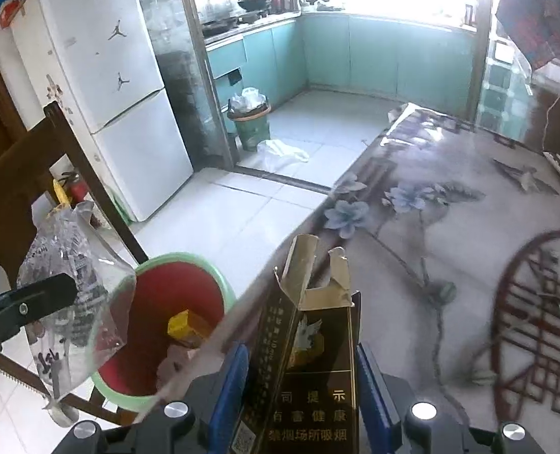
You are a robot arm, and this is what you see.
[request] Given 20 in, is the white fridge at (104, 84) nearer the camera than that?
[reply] No
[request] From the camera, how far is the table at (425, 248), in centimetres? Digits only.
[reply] 32.6
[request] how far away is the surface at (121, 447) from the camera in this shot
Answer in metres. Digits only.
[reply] 0.058
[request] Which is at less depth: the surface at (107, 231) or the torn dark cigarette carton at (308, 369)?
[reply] torn dark cigarette carton at (308, 369)
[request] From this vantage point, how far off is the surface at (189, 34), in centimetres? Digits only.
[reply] 132.8
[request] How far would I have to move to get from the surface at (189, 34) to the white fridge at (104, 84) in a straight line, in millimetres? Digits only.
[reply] 483
